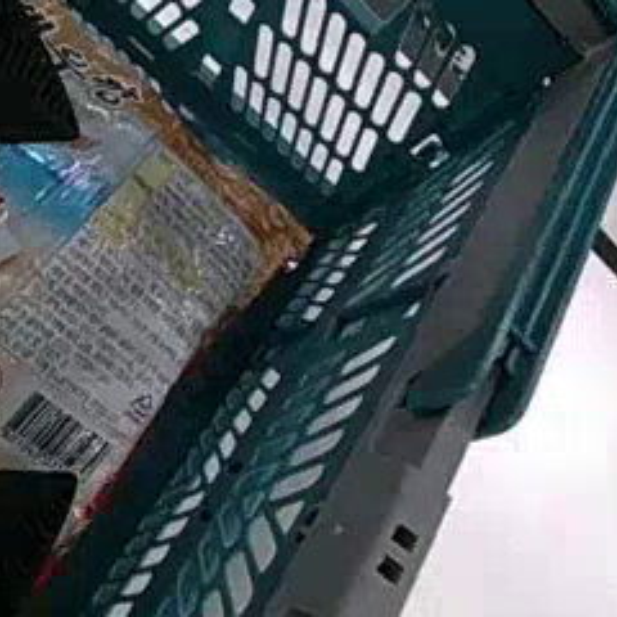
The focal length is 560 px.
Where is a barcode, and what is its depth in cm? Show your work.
Pixel: (44, 430)
Endpoints: (16, 412), (94, 466)
Size in the image = sqrt((94 - 16)^2 + (466 - 412)^2) = 95 px
Real size: about 2.8 cm
Distance = focal length * real size / size in the image = 560 * 2.8 / 95 = 16.5 cm
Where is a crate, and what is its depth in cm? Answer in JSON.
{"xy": [446, 173], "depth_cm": 19.3}
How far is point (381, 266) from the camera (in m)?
0.178
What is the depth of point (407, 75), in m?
0.186
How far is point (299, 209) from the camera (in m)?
0.253
